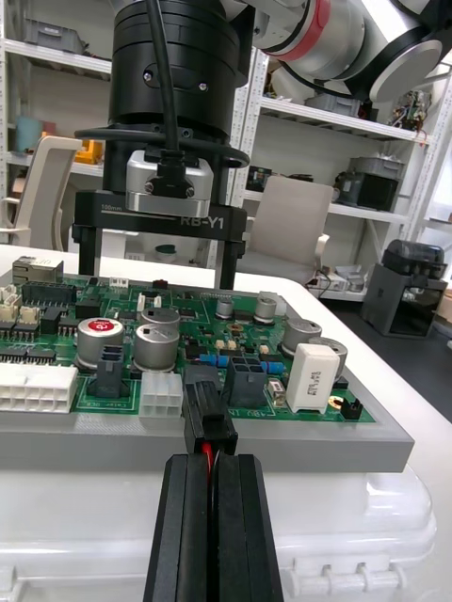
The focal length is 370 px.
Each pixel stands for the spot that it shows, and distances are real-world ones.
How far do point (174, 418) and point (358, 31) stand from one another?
389 mm

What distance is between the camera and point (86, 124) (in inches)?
94.83

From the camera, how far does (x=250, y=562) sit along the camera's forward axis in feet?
0.239

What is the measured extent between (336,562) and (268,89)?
106.31 inches

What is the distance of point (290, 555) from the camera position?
144 mm

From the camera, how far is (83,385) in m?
0.136

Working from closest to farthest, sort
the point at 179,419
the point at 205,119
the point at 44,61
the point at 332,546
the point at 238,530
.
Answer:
the point at 238,530 → the point at 179,419 → the point at 332,546 → the point at 205,119 → the point at 44,61

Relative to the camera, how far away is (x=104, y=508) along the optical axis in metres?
0.130

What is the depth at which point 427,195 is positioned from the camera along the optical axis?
2798 mm

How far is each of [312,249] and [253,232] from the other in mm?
352

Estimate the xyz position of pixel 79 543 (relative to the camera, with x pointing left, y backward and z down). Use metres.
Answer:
(0.052, -0.132, 0.088)

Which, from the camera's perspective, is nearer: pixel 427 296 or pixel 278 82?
pixel 278 82

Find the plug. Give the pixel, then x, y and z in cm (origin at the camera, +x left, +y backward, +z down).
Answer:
[209, 423], at (0.4, -10.9, 3.7)

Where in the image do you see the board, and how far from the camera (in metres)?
(121,406), 0.128 metres

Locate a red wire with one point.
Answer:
(207, 453)

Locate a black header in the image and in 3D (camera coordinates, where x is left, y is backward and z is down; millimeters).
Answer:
[243,381], at (-8, -135, 30)

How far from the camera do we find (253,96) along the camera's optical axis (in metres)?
2.086

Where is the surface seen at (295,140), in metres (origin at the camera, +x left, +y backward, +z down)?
(-0.551, -2.804, -1.216)

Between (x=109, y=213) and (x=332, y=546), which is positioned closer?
(x=332, y=546)

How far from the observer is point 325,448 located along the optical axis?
5.06 inches

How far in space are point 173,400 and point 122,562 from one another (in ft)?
0.220
